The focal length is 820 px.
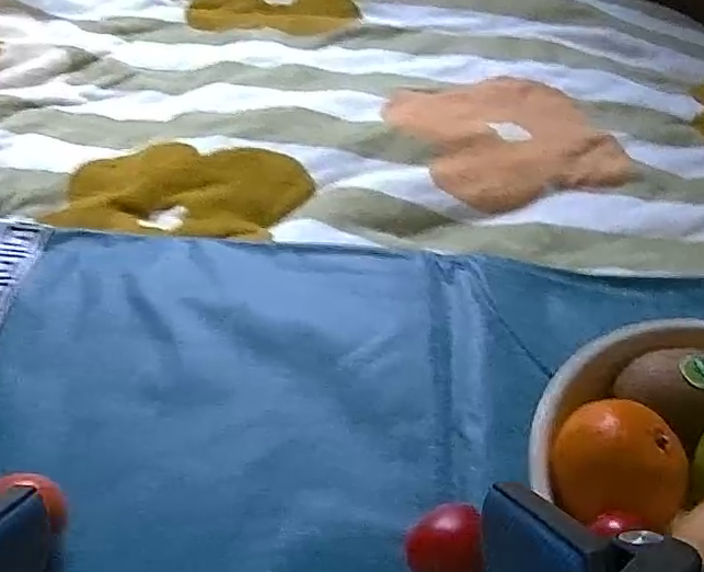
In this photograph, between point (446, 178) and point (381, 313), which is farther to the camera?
point (446, 178)

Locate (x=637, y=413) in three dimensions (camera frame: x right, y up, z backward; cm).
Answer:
(11.2, -4.9, -30.4)

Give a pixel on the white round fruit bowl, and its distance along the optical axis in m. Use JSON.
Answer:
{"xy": [562, 396], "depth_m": 0.334}

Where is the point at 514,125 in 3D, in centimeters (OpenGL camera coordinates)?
(19.2, 18.8, -93.6)

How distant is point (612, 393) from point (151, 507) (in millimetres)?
208

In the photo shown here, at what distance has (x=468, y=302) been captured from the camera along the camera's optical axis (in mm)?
424

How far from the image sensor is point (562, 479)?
0.975 feet

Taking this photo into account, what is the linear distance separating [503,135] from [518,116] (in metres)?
0.053

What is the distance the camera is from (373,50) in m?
1.067

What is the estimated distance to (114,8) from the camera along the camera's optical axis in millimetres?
1145

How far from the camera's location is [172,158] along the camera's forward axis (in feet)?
2.753

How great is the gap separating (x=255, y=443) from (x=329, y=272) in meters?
0.120

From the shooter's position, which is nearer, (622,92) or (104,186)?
(104,186)

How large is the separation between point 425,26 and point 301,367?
2.785 ft

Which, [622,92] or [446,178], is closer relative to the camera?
[446,178]

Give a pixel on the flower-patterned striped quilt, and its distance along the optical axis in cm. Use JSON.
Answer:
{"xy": [237, 78], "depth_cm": 98.5}

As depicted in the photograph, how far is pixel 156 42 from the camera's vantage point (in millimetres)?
1075

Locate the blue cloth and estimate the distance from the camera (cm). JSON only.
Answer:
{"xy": [237, 384], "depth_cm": 37.2}

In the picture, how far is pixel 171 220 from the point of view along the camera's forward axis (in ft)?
2.567

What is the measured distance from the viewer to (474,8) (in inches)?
45.94

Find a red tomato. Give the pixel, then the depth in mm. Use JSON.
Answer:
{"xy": [447, 540], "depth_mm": 290}
